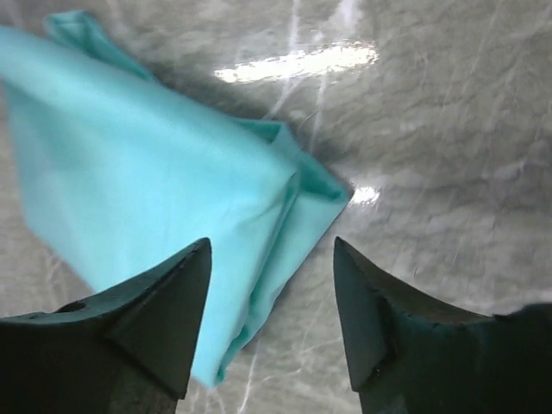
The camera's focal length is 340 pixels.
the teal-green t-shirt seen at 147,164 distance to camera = 21.0 cm
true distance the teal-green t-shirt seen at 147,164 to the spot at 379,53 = 14.7 cm
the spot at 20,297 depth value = 47.9 cm
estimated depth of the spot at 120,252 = 24.5 cm
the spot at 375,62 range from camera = 16.0 cm
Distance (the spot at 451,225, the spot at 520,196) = 3.3 cm
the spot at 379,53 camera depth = 15.8 cm
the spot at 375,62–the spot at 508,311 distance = 14.4 cm
